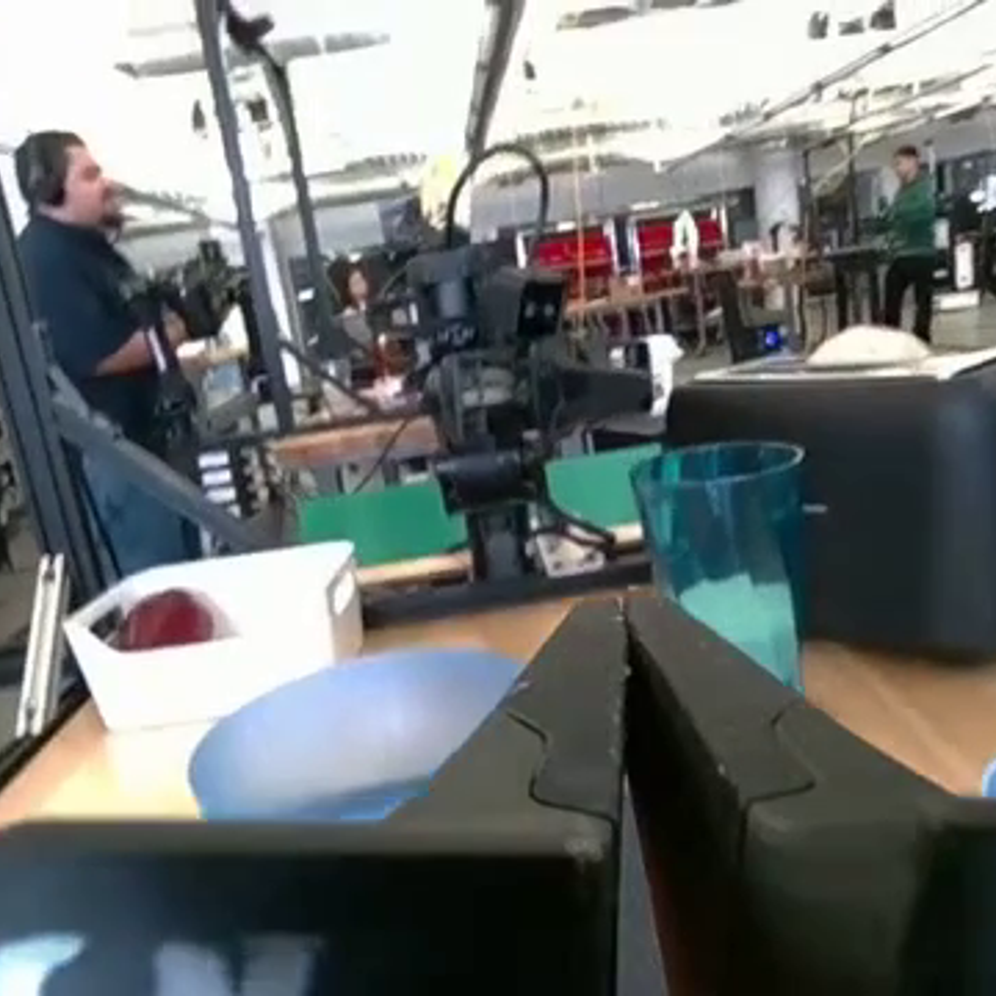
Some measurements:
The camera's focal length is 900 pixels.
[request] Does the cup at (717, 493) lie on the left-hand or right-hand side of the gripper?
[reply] That's right.
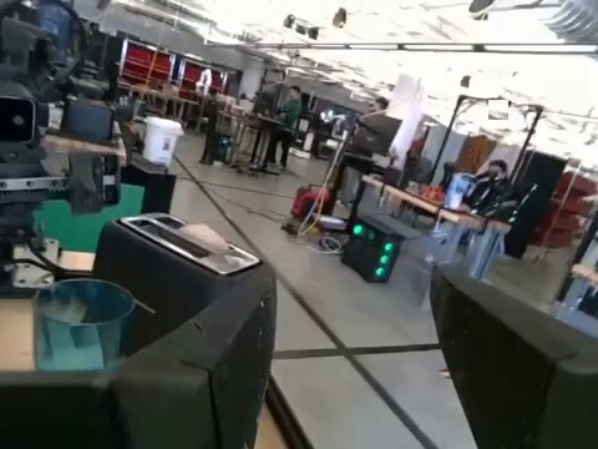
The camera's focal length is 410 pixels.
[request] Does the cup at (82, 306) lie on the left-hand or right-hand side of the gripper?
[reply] That's left.
